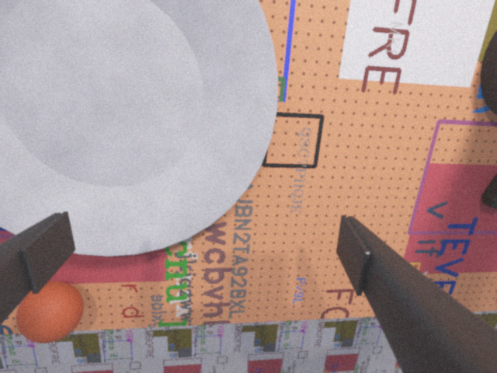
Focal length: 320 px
I need the approach-axis distance from the fingertips to the spot at pixel (296, 72).
[1] 8 cm [2] 12 cm
-> [2] 12 cm
By how much, and which way, is the ball off to the side of the gripper?
[1] left: 12 cm [2] right: 12 cm
-> [1] left: 12 cm
I'm trying to aim at the plate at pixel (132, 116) — tell me the sideways and up/down shift.
[1] right: 6 cm, up: 3 cm [2] right: 6 cm, down: 3 cm [3] left: 6 cm, down: 3 cm [4] left: 6 cm, up: 3 cm
-> [4] left: 6 cm, up: 3 cm
Is the plate beyond where the jaws end up after a 5.3 cm advance along their pointing direction?
[1] Yes [2] No
-> [1] Yes
What's the depth of the ball in this frame?
[1] 5 cm [2] 22 cm [3] 3 cm [4] 11 cm
-> [2] 22 cm
Are my fingertips within 11 cm of the spot at pixel (10, 77)?
[1] No [2] Yes
-> [1] No
How far away along the pointing direction is the spot at pixel (37, 211) from the gripper fingertips?
[1] 25 cm [2] 15 cm [3] 9 cm
-> [3] 9 cm
Would you say the end effector should go up or down, in its camera view, to point directly at the spot at pixel (296, 72)?
[1] up [2] down
-> [1] up
